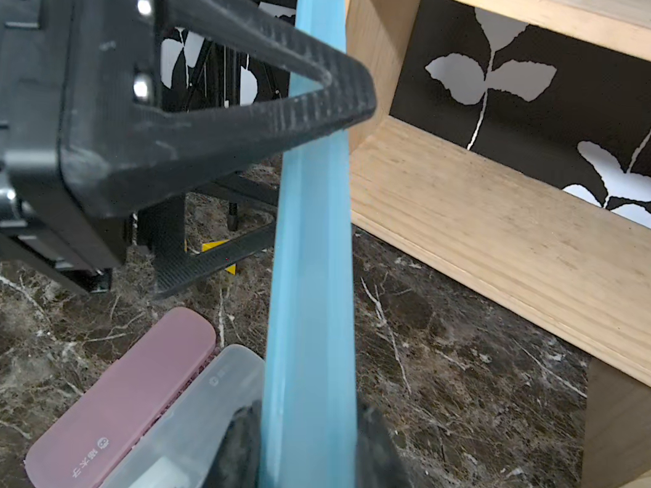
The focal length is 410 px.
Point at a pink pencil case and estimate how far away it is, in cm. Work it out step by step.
Pixel: (90, 438)
Edge pixels: (95, 382), (148, 428)
Size in pixels = √((148 − 95)² + (428 − 382)²) = 70 px
Real size ≈ 7.7 cm
Depth = focal length × real size ÷ size in pixels = 410 × 7.7 ÷ 70 = 45.1 cm
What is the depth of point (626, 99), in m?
0.521
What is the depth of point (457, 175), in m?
0.492
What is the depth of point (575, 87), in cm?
54.6
